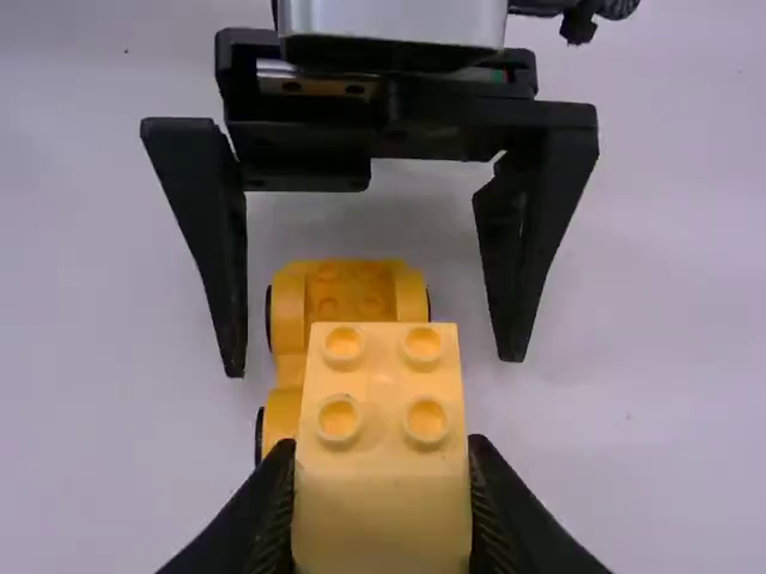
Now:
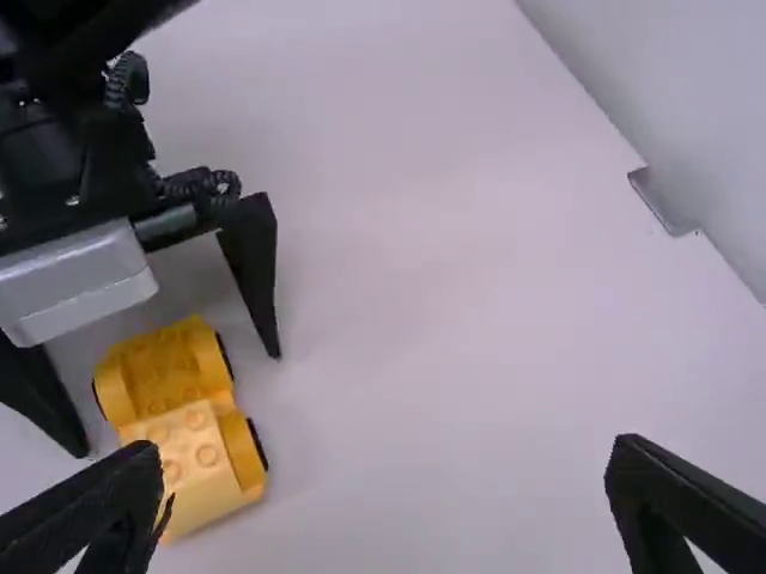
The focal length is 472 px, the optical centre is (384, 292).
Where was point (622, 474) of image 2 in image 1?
on the gripper
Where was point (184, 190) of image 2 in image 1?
moved
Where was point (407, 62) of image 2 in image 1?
[687, 76]
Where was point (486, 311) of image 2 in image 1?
out of view
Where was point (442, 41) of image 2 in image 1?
[729, 61]
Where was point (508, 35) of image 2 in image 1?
out of view
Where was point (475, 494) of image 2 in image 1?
out of view
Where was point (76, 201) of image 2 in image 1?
moved
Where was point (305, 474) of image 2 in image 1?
hidden
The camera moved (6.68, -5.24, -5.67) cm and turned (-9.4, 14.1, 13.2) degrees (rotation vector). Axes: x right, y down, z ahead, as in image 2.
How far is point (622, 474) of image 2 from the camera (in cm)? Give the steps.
In image 1: it moves with the camera, so can't triangulate
Depth ≈ 8.9 cm
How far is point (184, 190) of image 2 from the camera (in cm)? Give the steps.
In image 1: it moved, so can't triangulate
Depth ≈ 19.7 cm
